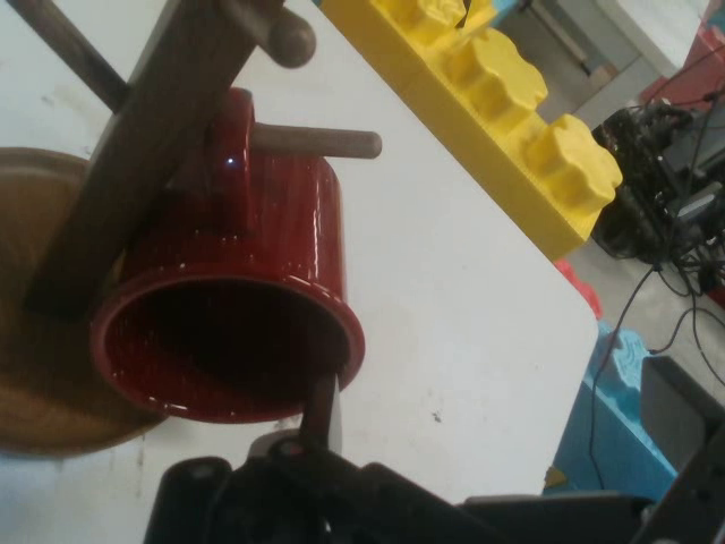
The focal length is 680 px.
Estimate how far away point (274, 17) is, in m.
0.130
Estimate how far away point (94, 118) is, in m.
0.384
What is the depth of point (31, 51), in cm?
38.1
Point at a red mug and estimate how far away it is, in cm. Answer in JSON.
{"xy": [228, 314], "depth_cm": 32.6}
